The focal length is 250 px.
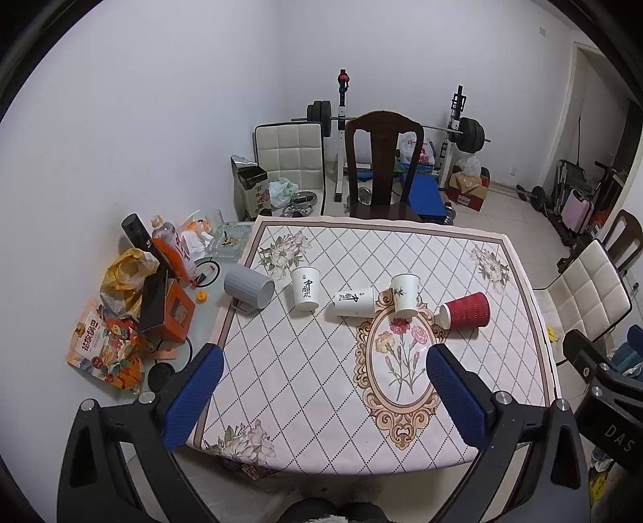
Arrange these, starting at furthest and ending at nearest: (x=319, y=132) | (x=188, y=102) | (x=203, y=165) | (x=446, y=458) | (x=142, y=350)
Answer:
(x=319, y=132), (x=203, y=165), (x=188, y=102), (x=142, y=350), (x=446, y=458)

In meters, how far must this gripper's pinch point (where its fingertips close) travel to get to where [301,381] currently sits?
0.403

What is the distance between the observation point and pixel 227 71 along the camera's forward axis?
0.812 meters

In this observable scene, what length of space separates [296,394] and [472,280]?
1.838 feet

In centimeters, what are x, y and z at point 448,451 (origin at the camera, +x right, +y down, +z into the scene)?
(25.4, 36.3, 35.6)

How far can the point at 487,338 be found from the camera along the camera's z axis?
19.99 inches

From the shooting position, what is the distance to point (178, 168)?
69.3 centimetres

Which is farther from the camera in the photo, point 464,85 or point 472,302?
point 464,85

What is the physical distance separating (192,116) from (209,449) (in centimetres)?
103.1

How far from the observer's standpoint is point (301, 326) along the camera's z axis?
22.21 inches

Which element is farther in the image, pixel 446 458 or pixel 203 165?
pixel 203 165

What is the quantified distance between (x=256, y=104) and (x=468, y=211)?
198.8 centimetres

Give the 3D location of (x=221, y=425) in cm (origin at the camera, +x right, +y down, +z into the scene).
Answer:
(-21.4, 31.9, 41.7)

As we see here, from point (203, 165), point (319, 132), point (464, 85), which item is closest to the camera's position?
point (203, 165)

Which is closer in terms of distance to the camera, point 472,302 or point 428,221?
point 472,302

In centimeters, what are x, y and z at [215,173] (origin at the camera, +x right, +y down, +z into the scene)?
(-47.3, -43.6, 94.7)

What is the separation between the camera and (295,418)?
1.413ft

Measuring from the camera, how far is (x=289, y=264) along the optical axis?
68.3 cm

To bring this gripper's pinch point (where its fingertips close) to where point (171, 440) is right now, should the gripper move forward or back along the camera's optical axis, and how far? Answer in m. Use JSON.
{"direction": "back", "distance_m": 0.070}

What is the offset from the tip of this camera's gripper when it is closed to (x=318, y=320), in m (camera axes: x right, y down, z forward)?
(-0.010, 0.077, 0.442)

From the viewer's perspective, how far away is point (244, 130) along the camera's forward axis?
1.145 meters

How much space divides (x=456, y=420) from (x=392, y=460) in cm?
42.0

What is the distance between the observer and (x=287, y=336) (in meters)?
0.548

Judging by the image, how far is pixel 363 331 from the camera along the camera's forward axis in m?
0.548

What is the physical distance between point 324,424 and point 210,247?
60.3 cm

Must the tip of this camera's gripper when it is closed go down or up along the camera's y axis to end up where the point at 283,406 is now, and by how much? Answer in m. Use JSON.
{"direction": "down", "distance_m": 0.236}

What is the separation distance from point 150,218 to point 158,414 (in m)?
0.746
